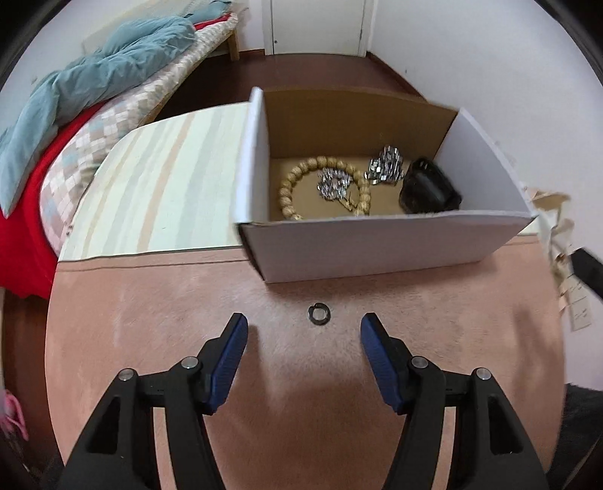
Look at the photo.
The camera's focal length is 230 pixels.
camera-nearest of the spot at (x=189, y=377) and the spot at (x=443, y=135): The spot at (x=189, y=377)
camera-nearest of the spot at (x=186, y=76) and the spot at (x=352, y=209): The spot at (x=352, y=209)
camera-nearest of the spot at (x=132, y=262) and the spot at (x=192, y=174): The spot at (x=132, y=262)
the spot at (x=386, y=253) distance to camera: 11.9 centimetres
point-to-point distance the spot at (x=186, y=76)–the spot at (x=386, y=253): 83.3 centimetres
